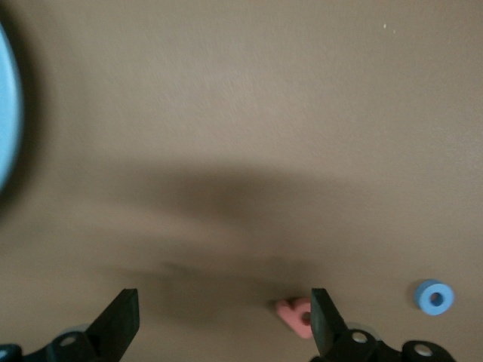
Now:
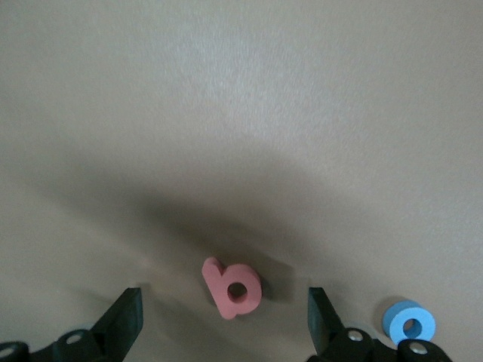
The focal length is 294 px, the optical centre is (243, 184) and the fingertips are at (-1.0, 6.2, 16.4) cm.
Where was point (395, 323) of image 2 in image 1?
[423, 298]
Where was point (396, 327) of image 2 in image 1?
[425, 301]
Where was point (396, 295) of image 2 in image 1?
[422, 273]
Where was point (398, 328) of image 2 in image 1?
[426, 300]
